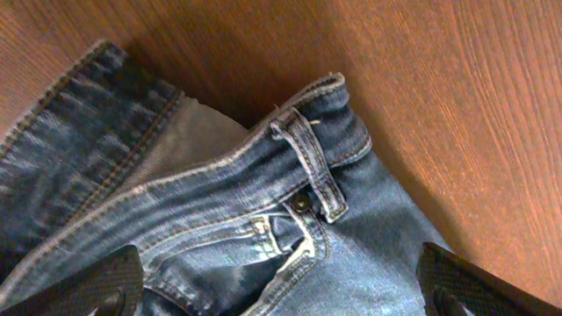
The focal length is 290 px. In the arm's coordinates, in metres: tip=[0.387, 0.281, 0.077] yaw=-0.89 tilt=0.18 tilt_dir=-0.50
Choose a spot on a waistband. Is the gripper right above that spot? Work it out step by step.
Waistband: at (262, 144)
Where the gripper would land: (265, 198)
Offset right in the image ≈ -0.001 m
Offset up in the image ≈ 0.026 m
Image right, in the arm's axes = (cos(yaw), sin(yaw)) = (cos(-0.89), sin(-0.89)) = (0.629, -0.777)
Image up, in the arm's axes = (-sin(yaw), cos(yaw)) = (0.777, 0.629)
Move = offset right × image right + offset up × image up = -0.001 × (0.629, -0.777) + 0.026 × (0.777, 0.629) = (0.020, 0.017) m
New position = tip + move = (0.387, 0.281) + (0.020, 0.017) = (0.407, 0.298) m
Distance to move = √(0.020² + 0.017²) = 0.026 m
Lined up (within 0.02 m)? 0.026 ≥ 0.02, so no
